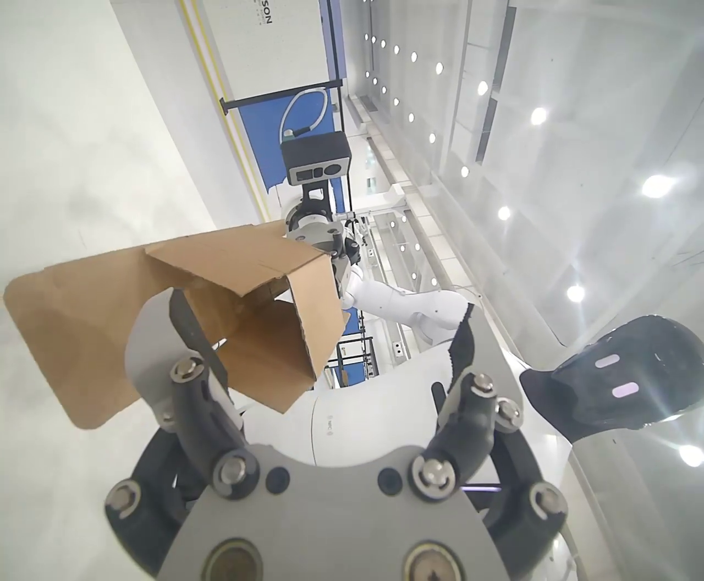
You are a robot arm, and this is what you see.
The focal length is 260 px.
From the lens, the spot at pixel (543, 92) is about 11.4 feet away.
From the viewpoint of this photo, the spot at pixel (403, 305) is 2.2 feet away.
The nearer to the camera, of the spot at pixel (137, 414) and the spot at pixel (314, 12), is the spot at pixel (137, 414).
